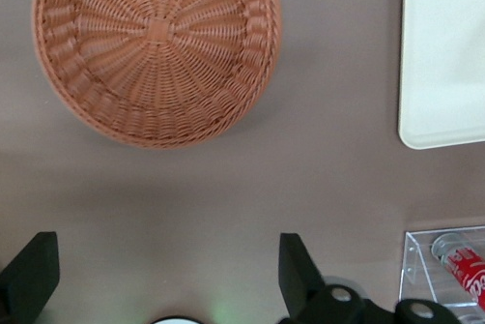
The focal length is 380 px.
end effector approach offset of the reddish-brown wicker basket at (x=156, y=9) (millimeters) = 334
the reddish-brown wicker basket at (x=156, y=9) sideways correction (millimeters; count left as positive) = 40
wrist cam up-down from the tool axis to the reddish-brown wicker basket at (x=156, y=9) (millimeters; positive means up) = 136
